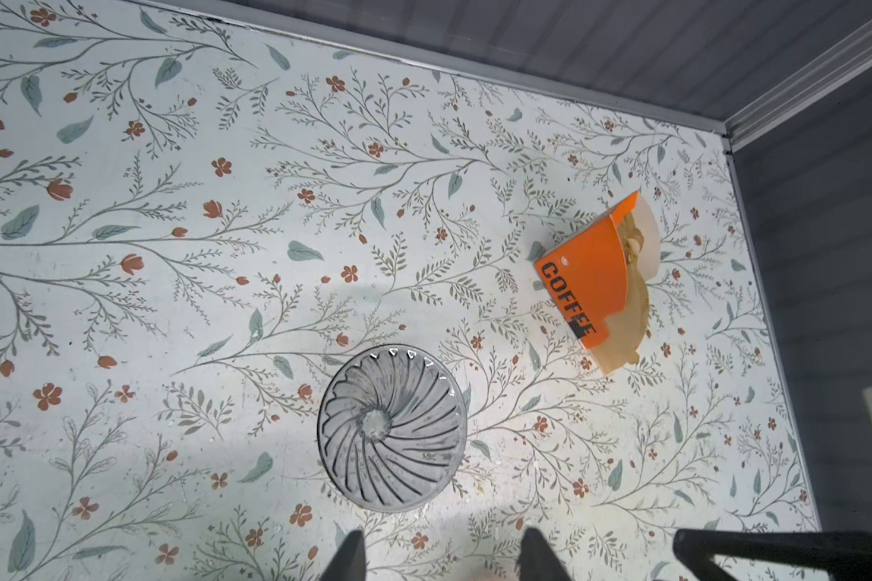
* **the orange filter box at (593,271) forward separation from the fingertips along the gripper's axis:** 314mm.
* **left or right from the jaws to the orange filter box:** Right.
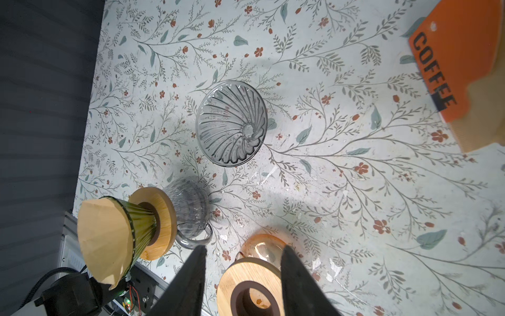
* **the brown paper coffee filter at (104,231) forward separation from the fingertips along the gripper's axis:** 86mm.
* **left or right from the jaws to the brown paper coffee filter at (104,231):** Left.
